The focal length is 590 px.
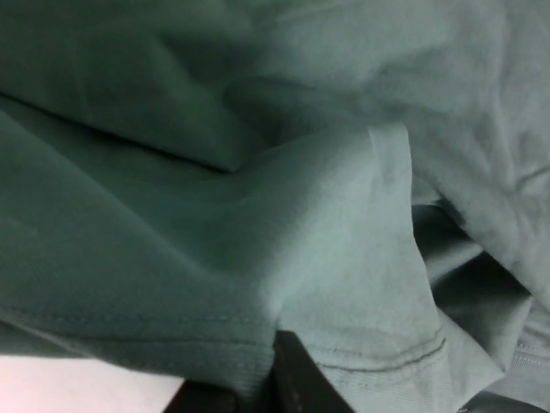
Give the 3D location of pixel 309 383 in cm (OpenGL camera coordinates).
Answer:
(0.5, -2.8, -9.2)

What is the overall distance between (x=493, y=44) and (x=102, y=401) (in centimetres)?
23.4

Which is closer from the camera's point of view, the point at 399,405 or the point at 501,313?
the point at 399,405

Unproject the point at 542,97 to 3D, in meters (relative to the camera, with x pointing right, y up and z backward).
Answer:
(0.120, 0.049, -0.277)

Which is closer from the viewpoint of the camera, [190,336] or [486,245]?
[190,336]

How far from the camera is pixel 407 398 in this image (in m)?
0.189

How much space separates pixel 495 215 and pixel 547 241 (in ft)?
0.096

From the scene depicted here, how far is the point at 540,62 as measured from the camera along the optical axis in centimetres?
27.4

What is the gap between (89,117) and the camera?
22.3 cm

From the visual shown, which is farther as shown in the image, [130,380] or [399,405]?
[130,380]

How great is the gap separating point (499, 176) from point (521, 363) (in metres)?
0.097

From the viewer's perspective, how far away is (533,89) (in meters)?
0.276

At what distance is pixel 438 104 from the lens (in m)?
0.267

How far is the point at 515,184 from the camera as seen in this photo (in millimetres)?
280

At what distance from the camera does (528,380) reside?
0.992 ft

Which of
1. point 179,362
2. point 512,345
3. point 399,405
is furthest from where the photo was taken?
point 512,345

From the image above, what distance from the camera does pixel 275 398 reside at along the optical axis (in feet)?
0.300

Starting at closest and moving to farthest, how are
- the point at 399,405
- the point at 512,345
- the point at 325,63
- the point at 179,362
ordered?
the point at 179,362
the point at 399,405
the point at 325,63
the point at 512,345

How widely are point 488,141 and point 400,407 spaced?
13.9 centimetres

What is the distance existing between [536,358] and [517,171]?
96 millimetres

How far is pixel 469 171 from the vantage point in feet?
0.895

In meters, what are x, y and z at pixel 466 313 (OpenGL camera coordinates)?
(0.091, -0.051, -0.290)
